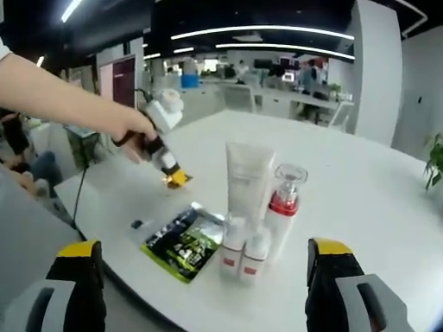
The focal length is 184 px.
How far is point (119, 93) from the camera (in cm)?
70.4
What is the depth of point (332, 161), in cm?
55.6
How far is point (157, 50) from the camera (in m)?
4.486
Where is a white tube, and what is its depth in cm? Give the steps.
Position in the image: (249, 180)
Endpoints: (250, 144), (250, 232)
Size in pixels = 232 − 144 = 88 px
Actual size ≈ 10.1 cm
Depth = focal length × actual size / size in pixels = 184 × 10.1 / 88 = 21.1 cm
